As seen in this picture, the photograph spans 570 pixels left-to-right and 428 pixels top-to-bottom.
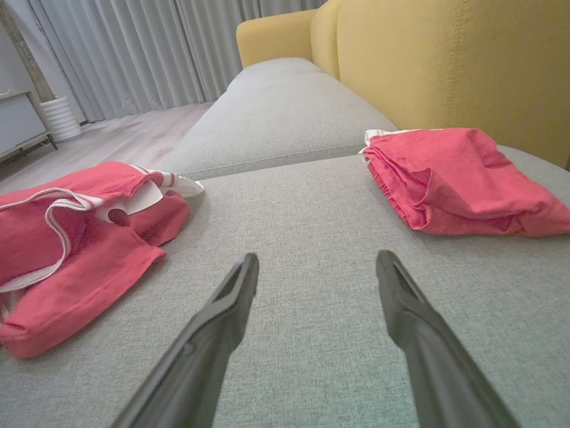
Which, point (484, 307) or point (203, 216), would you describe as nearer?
point (484, 307)

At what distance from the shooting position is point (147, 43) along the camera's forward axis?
3.439m

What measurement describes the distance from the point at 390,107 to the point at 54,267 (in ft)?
2.454

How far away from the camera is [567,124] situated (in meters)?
0.510

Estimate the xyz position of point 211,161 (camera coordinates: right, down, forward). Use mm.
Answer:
(-148, -106, 624)

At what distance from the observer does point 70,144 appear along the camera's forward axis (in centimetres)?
293.0

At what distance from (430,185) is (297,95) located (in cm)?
81.4

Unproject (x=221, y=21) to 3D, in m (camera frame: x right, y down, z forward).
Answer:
(-0.677, -2.061, 3.339)

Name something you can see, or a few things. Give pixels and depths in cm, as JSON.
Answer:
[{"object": "garment", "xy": [40, 249], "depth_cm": 24.1}, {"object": "yellow backrest", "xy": [468, 60], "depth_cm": 47.0}]

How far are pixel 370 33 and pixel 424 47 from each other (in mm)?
395

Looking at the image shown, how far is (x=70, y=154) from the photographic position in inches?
100.00

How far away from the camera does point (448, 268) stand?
202 mm

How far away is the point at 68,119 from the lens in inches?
120.12

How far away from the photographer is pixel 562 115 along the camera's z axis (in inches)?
19.65

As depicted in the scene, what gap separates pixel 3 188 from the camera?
6.761ft

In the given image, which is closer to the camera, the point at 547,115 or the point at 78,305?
the point at 78,305

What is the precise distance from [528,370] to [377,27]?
2.912ft

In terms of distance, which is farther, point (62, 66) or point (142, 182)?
point (62, 66)
